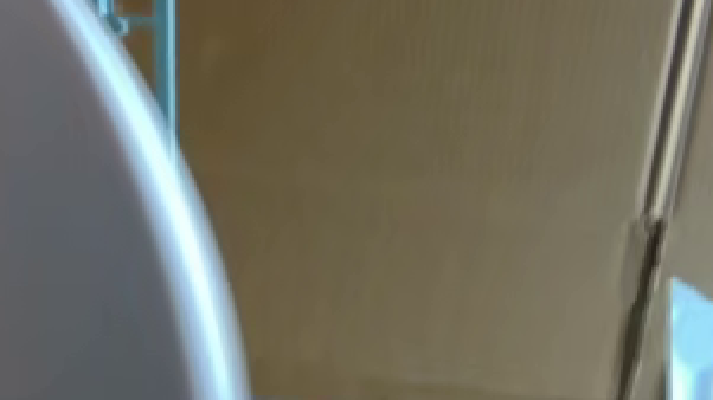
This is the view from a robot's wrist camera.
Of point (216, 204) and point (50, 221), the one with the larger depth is point (216, 204).
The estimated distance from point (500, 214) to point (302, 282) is 171 mm.
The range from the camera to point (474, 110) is 606 mm.
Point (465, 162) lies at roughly 617 mm from the camera.
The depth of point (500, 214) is 626 mm.
